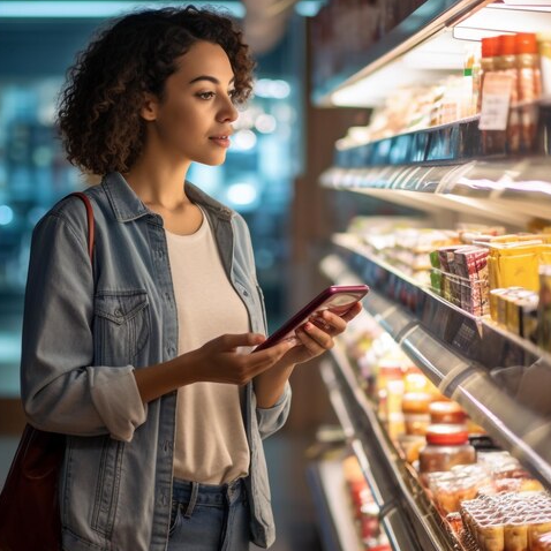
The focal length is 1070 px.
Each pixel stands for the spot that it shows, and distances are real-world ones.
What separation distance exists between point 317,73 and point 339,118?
66.5 inches

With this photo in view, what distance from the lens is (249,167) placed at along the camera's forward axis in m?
10.1

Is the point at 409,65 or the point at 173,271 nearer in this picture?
the point at 173,271

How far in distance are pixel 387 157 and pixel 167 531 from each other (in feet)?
5.69

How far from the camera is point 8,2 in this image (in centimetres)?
888

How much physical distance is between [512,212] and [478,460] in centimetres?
71

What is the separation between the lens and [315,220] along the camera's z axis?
781 cm

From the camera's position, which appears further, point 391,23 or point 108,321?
point 391,23

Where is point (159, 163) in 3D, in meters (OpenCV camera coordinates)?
(-0.25, -0.24, 2.31)

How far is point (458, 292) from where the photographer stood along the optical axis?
7.80 feet

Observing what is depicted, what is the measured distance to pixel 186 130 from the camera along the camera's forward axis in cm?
226

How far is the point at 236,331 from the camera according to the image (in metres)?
2.25

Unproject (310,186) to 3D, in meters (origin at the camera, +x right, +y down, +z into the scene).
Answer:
(0.26, -0.65, 7.80)

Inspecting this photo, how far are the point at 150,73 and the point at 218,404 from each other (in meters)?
0.71

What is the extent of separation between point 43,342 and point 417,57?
1.66m

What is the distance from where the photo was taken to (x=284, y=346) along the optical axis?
203cm

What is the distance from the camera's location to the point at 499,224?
10.7 feet

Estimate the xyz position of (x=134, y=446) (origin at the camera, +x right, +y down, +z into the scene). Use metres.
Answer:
(-0.27, 0.33, 2.08)

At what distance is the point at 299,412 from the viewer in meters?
7.86

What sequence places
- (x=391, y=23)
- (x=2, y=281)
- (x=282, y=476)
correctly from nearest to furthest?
(x=391, y=23) → (x=282, y=476) → (x=2, y=281)

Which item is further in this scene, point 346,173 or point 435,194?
point 346,173

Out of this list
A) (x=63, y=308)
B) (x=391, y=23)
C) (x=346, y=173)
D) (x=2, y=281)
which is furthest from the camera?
(x=2, y=281)

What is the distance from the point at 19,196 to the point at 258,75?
2.42 m
